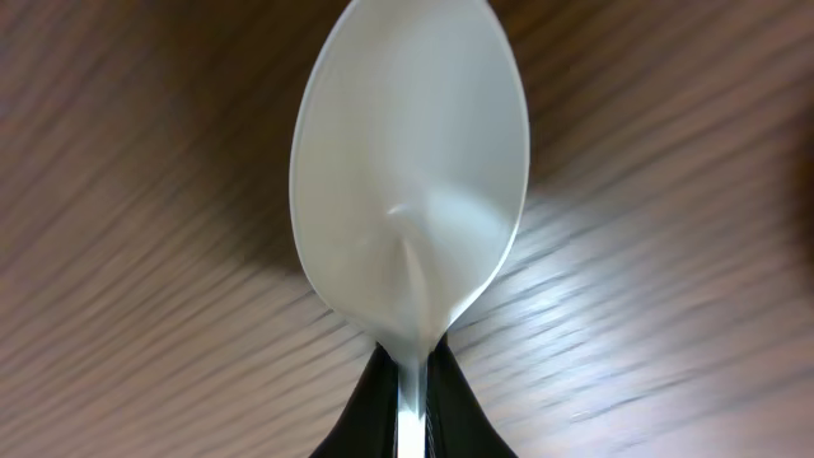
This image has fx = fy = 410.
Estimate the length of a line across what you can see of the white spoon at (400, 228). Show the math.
Real span ≈ 4.2 cm
Edges: (294, 228), (515, 228)
Span in pixels = 515 − 294 = 221 px
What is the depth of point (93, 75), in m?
0.071
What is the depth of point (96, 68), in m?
0.070
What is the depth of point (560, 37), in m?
0.062
